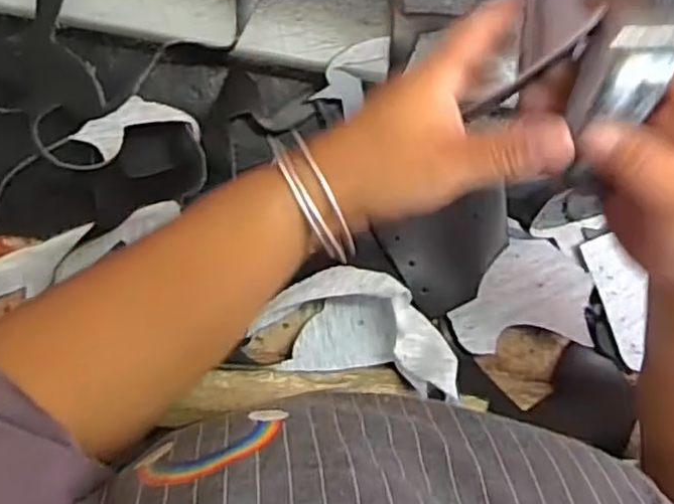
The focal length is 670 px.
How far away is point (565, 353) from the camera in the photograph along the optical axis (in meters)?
0.488

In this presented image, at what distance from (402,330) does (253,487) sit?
208 mm

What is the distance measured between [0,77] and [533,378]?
1.338 ft

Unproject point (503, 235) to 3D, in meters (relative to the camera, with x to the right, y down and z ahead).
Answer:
(0.119, -0.012, 0.475)

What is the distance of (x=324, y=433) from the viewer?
277 millimetres

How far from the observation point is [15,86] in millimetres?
411

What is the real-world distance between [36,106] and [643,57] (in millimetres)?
336

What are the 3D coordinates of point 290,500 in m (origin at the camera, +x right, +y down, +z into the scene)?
(-0.016, 0.087, 0.238)

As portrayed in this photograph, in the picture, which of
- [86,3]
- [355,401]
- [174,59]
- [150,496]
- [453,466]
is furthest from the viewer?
[174,59]

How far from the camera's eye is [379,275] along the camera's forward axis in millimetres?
433

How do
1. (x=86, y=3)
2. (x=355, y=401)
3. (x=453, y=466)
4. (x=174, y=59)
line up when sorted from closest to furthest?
(x=453, y=466)
(x=355, y=401)
(x=86, y=3)
(x=174, y=59)

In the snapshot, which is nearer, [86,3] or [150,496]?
[150,496]

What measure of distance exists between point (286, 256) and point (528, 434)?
139mm

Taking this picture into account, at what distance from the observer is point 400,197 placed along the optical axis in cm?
30.5

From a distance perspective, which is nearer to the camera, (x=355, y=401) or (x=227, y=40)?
(x=355, y=401)

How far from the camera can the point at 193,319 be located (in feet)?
1.110

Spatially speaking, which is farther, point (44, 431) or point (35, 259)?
point (35, 259)

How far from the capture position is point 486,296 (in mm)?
464

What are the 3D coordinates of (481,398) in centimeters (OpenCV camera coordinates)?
(9.5, 9.7, 44.4)

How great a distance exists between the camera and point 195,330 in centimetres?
34.0

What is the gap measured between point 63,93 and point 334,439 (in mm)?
271

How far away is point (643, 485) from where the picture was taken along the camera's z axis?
288 mm

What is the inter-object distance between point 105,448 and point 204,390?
8.3 cm
